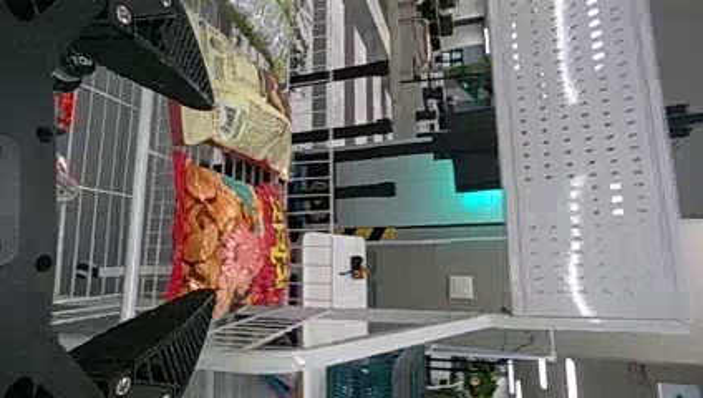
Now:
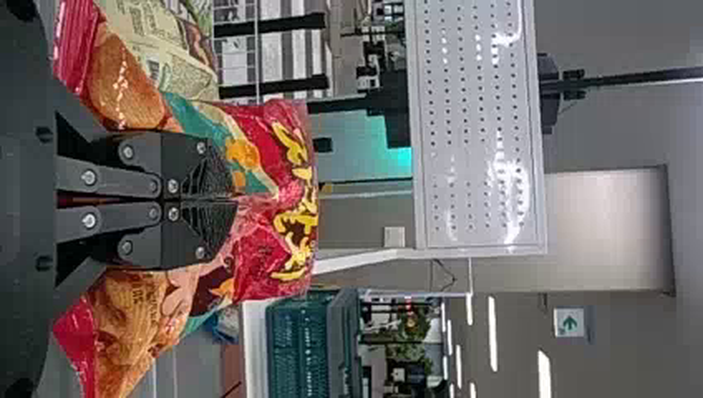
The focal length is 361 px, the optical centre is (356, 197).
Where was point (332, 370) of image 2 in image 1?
out of view
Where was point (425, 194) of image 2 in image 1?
[522, 250]
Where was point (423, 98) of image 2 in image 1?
[516, 139]
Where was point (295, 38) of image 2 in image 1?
[357, 86]
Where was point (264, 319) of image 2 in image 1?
[324, 376]
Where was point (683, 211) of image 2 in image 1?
out of view
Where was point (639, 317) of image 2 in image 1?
out of view
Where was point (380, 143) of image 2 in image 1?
[447, 187]
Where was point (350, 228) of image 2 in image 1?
[413, 275]
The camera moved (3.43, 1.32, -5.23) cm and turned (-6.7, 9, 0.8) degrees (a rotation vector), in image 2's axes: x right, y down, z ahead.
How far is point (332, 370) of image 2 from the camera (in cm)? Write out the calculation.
In image 1: out of view, so can't triangulate
Depth ~ 106.6 cm
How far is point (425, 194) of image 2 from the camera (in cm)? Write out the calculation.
In image 1: (522, 250)
Lens distortion: small
Corrected for the turn = (522, 250) rotated by (6.7, -9, -0.8) degrees = (457, 204)
Shift in x = 457 - 425 = 32 px
Pixels from centre = 457 - 356 = 101 px
Depth = (focal length * move right - pixels from centre * move ahead) / shift = (361 * 3.43 - 101 * (-5.23)) / 32 = (1238.23 - (-528.23)) / 32 = 1766.46 / 32 = 55.2 cm
